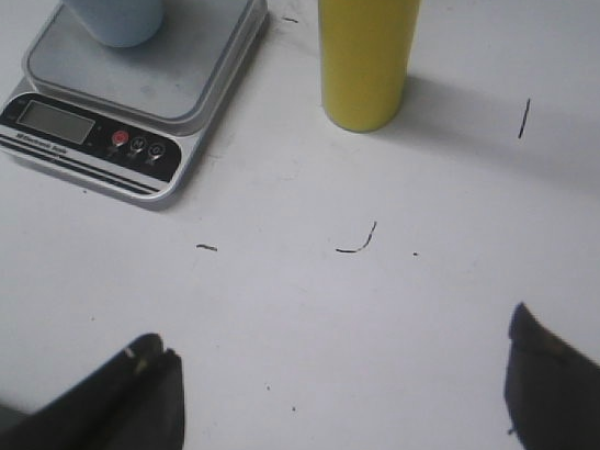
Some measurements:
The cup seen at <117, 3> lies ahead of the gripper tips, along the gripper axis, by 11.1 in.
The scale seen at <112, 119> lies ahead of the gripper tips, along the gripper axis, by 11.8 in.
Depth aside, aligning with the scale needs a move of 6.5 in left and 0.0 in up.
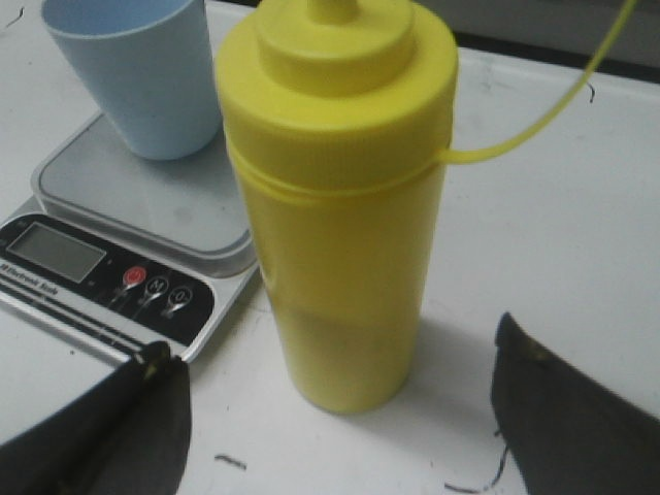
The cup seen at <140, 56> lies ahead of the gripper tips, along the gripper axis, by 5.7 in.
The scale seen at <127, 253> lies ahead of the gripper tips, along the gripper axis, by 6.0 in.
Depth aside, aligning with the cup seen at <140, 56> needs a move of 3.4 in left and 2.6 in up.
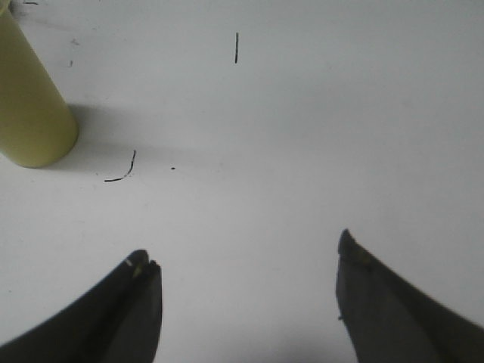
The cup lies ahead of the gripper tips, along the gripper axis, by 6.6 in.
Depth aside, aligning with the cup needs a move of 5.9 in left and 0.2 in up.
